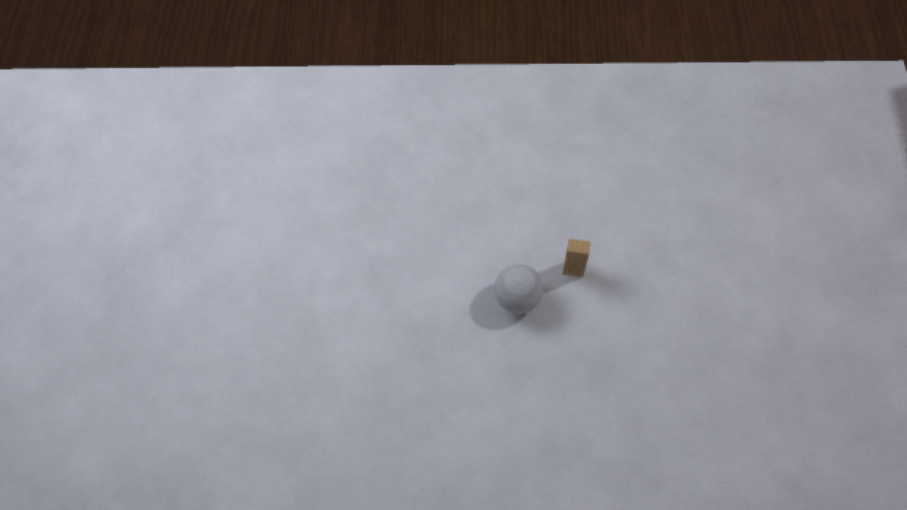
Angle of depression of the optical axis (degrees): 64°
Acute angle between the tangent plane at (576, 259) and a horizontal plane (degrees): 89°
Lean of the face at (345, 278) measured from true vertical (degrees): 90°
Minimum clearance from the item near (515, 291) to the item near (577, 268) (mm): 28mm
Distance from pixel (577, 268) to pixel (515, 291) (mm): 76mm
